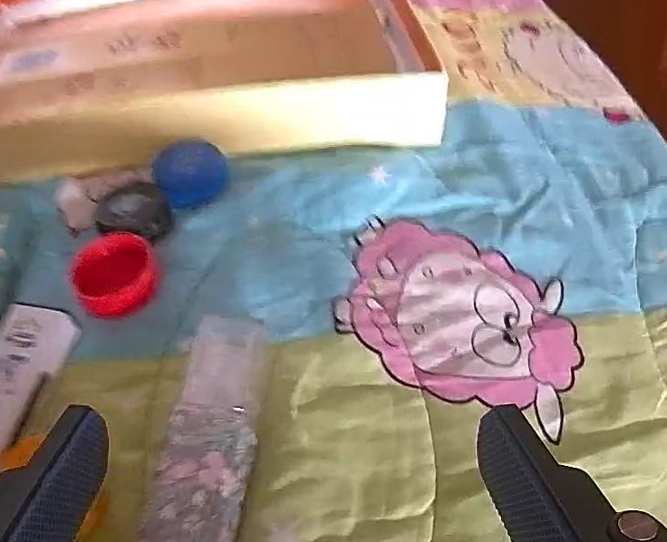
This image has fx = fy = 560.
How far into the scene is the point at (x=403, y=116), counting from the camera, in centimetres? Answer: 22.5 centimetres
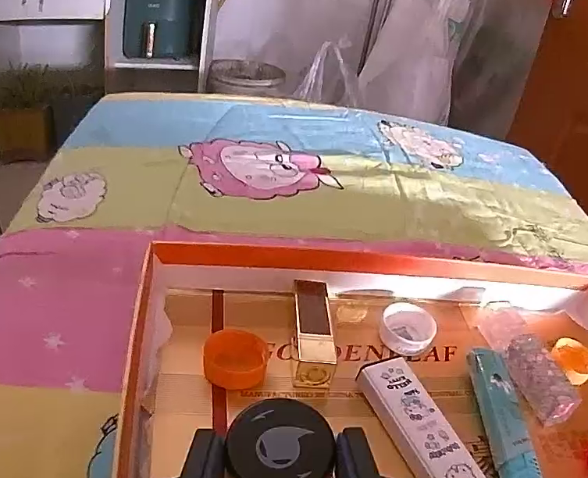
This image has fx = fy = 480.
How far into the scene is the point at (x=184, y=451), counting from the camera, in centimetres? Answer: 17.4 centimetres
